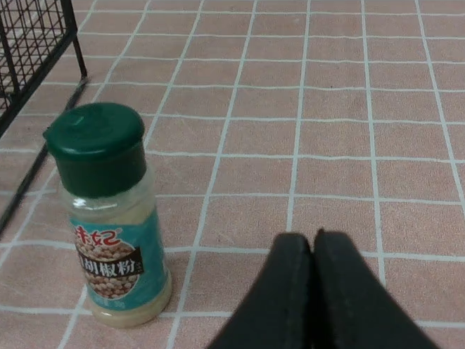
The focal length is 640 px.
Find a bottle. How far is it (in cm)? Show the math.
Position in the image: (95, 135)
Edge pixels: (72, 225), (155, 203)
Size in the image = √((155 − 72)² + (225 − 203)²) = 86 px
Physical size ≈ 3.5 cm
Distance = focal length × physical size ÷ size in the image = 640 × 3.5 ÷ 86 = 26.0 cm
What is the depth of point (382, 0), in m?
0.599
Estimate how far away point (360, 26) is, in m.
0.556
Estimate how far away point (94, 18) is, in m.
0.583
